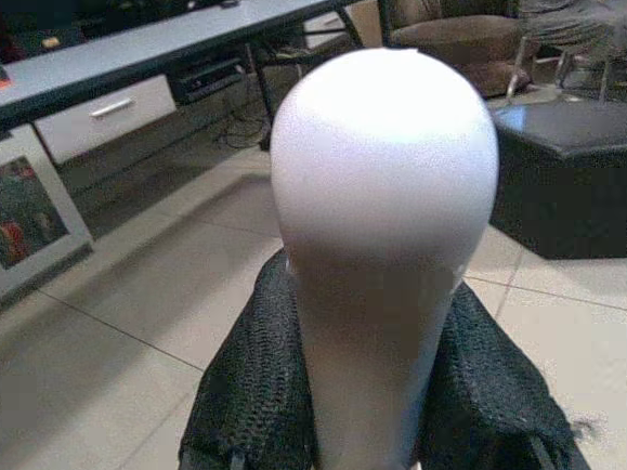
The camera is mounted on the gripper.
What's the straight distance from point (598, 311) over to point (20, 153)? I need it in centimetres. Around 150.8 cm.
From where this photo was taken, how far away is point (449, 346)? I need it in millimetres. Around 62 mm.
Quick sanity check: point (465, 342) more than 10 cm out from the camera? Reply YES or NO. NO.
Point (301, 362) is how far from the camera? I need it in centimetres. Around 6.2 cm.
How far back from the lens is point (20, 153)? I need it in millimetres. Around 1270 mm.
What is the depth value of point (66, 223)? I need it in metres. Around 1.416 m.
